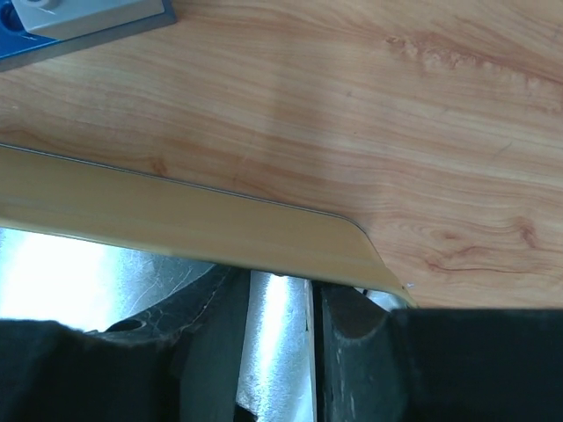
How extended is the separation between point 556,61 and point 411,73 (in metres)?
0.060

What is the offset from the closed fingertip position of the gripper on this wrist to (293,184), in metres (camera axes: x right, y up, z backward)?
(0.007, 0.028, -0.001)

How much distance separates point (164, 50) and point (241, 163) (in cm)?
4.8

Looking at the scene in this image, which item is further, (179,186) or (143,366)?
(179,186)

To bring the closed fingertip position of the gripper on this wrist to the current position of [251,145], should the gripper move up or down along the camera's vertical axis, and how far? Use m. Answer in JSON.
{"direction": "up", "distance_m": 0.042}

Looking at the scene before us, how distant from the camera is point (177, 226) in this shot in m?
0.106

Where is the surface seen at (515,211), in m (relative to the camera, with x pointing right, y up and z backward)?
(0.104, 0.000, -0.163)

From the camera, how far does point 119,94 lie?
0.135 m

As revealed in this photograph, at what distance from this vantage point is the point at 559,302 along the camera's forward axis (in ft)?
0.595

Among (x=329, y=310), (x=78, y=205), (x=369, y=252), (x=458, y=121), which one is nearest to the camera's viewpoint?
(x=329, y=310)

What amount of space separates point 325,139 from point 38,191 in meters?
0.096

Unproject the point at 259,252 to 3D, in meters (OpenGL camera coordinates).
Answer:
(-0.006, -0.011, -0.102)

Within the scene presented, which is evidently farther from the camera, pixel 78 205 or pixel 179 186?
pixel 179 186

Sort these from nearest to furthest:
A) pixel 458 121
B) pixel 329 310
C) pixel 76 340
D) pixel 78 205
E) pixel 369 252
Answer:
pixel 76 340 → pixel 329 310 → pixel 78 205 → pixel 369 252 → pixel 458 121

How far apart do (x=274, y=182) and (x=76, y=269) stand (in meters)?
0.084

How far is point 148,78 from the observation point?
0.134 metres

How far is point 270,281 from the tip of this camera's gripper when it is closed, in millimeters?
16

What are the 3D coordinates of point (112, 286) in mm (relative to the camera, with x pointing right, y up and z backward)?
(-68, -30, -153)

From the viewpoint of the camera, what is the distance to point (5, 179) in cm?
10.8

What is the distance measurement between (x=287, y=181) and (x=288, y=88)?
35mm

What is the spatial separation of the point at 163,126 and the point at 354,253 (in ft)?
0.272

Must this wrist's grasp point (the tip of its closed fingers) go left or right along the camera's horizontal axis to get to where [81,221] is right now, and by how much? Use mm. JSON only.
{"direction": "left", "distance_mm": 48}

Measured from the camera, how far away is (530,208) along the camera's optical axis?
0.537 feet

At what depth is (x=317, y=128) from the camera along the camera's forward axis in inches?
5.70

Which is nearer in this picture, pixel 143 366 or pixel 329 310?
pixel 143 366

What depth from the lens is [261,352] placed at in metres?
0.170

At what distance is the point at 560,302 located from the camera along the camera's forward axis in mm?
181
